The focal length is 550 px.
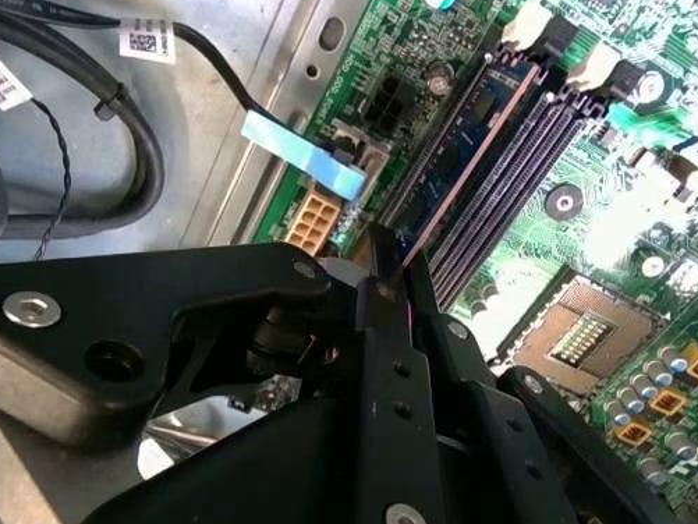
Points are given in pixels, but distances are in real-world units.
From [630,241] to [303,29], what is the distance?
12.1cm

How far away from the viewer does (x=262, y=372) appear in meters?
0.109

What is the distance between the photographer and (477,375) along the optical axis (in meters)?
0.108

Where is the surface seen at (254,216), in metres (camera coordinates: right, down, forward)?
(-0.031, -0.015, 0.182)

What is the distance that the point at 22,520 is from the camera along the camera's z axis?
6.3 cm

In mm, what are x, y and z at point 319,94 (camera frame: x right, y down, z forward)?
(-8, -49, 164)

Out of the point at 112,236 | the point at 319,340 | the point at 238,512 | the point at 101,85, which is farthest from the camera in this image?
the point at 112,236

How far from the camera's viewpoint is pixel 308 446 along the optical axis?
7.8cm

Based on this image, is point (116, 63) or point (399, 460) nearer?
point (399, 460)

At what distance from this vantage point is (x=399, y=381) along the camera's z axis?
8.8 centimetres

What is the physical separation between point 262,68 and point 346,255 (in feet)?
0.201

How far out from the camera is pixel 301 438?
0.078 meters

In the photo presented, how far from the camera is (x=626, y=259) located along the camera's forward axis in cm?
17.8

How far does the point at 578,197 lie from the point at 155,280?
131mm

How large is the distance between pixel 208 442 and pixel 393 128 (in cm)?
15.2

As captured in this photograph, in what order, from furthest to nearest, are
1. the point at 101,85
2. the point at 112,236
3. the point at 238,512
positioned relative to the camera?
the point at 112,236
the point at 101,85
the point at 238,512

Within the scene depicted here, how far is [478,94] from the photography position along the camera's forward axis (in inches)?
5.78

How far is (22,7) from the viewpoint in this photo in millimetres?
139

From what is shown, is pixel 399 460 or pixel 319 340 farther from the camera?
pixel 319 340

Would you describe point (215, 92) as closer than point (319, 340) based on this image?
No

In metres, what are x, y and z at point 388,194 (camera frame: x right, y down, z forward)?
(0.012, -0.020, 0.167)

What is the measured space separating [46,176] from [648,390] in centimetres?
22.1

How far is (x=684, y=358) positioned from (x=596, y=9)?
0.122 metres
